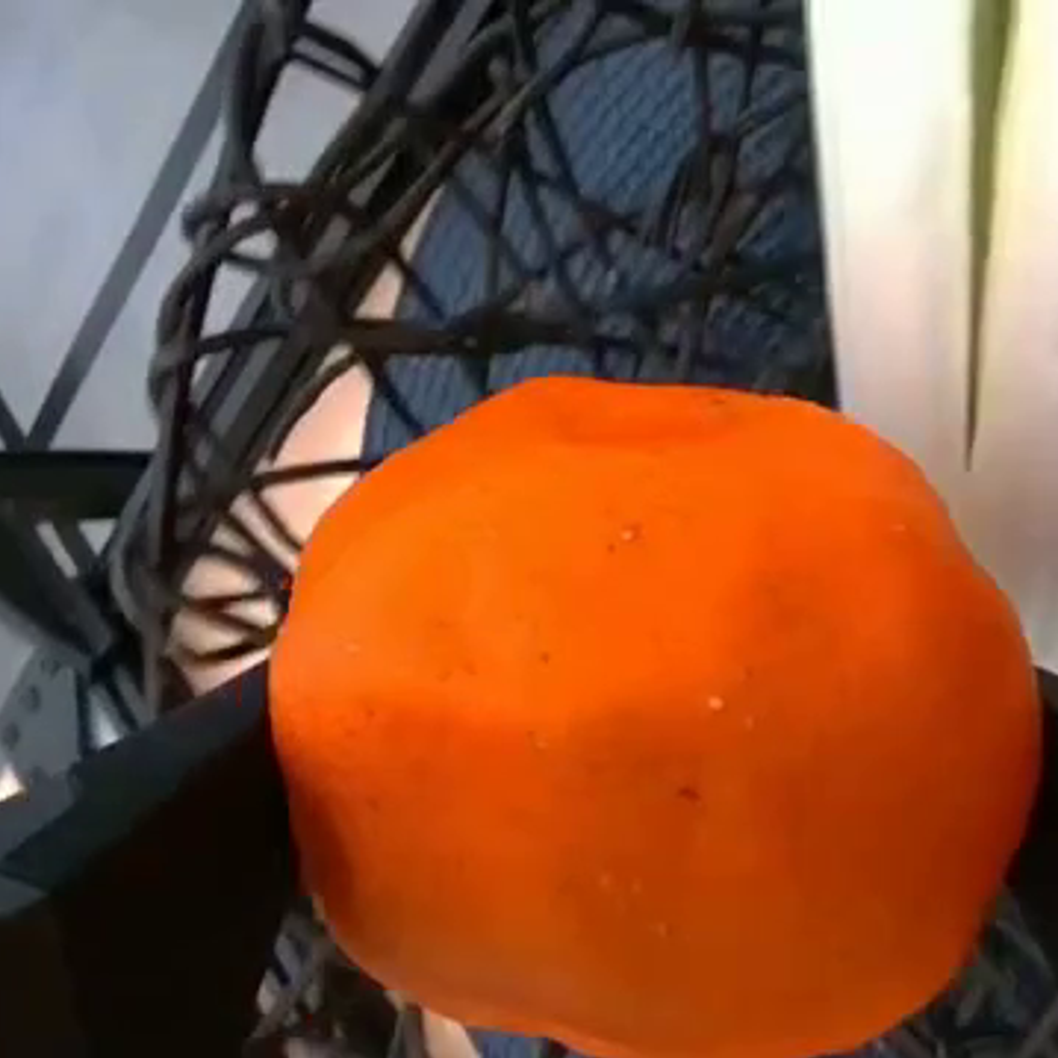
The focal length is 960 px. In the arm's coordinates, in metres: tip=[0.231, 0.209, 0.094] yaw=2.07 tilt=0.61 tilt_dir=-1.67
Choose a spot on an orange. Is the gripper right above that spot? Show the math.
Orange: pixel (655, 708)
Going straight down, the gripper lands at: (644, 706)
Offset right in the picture ≈ 0.016 m
Offset up in the picture ≈ 0.007 m
Picture right, in the arm's axes = (cos(yaw), sin(yaw)) = (cos(2.07), sin(2.07)) = (-0.479, 0.878)
Picture up, in the arm's axes = (-sin(yaw), cos(yaw)) = (-0.878, -0.479)
Move = offset right × picture right + offset up × picture up = 0.016 × (-0.479, 0.878) + 0.007 × (-0.878, -0.479) = (-0.014, 0.011) m
Target = tip + move = (0.231, 0.209) + (-0.014, 0.011) = (0.217, 0.220) m
Length of the move = √((-0.014)² + 0.011²) = 0.018 m
Lined up (within 0.02 m)? 0.018 < 0.02, so yes
